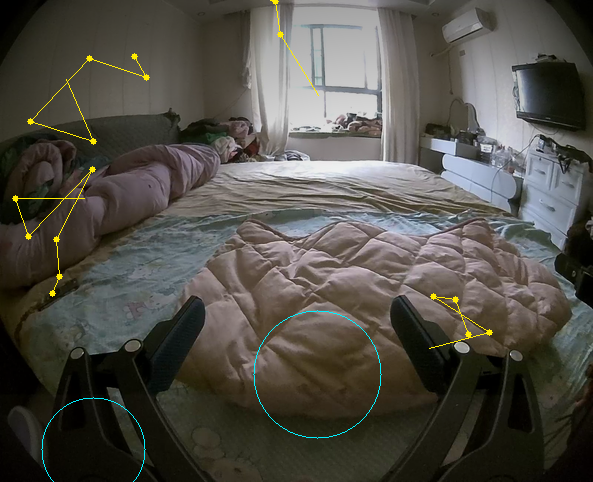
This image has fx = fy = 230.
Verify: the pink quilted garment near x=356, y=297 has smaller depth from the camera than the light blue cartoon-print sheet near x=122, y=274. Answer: yes
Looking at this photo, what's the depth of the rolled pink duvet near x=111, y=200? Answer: Looks like 22.9 inches.
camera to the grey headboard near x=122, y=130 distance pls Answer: Around 45.7 inches.
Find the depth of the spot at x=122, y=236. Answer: Roughly 24.9 inches from the viewpoint.
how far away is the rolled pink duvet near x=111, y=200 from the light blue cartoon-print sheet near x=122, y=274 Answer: 13.3 inches or so.
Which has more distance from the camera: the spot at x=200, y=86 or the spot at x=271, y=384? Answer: The spot at x=200, y=86 is deeper.
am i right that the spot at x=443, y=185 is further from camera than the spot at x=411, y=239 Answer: yes
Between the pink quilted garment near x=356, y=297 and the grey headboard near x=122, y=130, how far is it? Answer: Roughly 71.9 inches.
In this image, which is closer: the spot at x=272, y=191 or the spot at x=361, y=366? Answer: That's the spot at x=361, y=366.
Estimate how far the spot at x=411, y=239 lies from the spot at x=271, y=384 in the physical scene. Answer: That's roughly 10.9 inches.
